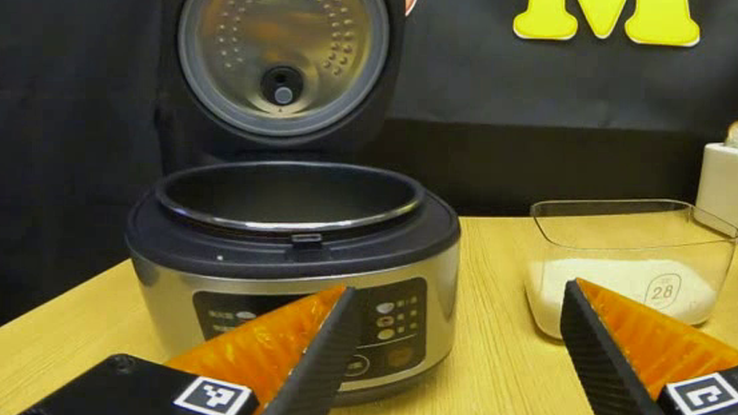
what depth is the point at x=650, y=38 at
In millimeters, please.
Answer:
514 millimeters
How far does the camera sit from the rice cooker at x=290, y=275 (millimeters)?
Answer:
191 millimeters
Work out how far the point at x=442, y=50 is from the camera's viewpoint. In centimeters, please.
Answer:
62.8 centimeters
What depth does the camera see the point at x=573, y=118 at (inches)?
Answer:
23.6 inches
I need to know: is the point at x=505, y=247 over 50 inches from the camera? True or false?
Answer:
false
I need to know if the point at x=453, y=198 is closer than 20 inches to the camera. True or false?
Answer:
false
